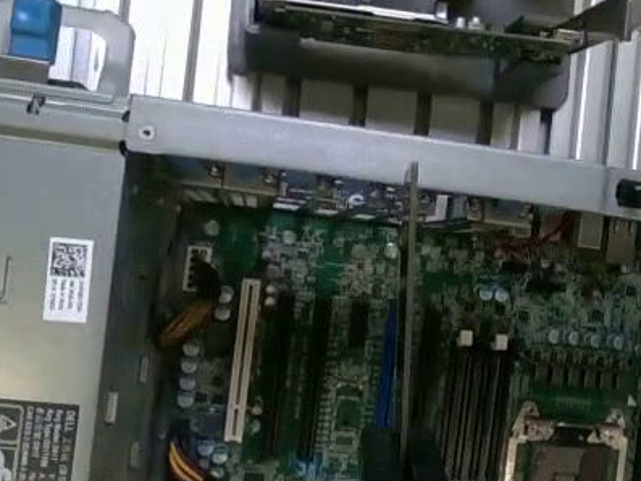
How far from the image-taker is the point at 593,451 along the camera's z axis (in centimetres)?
36.8

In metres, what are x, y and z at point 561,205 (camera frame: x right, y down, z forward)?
(0.081, -0.012, 0.211)

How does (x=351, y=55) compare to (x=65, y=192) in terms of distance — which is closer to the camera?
(x=65, y=192)

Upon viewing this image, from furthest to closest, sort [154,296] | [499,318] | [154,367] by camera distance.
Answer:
[499,318]
[154,367]
[154,296]

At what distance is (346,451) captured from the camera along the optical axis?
35.5 centimetres

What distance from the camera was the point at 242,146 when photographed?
0.654 ft

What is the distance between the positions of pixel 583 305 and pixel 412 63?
0.576 feet

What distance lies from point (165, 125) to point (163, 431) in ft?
0.668

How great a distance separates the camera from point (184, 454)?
315 mm

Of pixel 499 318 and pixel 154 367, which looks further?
pixel 499 318

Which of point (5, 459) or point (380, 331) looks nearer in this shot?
point (5, 459)

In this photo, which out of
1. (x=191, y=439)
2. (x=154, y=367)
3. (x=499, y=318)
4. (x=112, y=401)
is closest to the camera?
(x=112, y=401)

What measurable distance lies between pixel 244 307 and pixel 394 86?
6.19 inches

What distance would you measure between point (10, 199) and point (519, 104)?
298 millimetres

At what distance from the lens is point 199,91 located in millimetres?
368

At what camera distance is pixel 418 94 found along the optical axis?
0.381m

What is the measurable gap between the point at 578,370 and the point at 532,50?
0.185m

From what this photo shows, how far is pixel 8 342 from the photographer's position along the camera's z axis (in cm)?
19.5

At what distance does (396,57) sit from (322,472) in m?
0.241

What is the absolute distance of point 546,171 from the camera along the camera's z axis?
0.693 feet

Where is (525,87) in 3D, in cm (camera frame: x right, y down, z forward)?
(12.5, -9.3, 38.4)

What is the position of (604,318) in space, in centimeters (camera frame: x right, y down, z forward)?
(17.0, 4.7, 37.2)

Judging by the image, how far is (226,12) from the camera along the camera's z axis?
371 millimetres
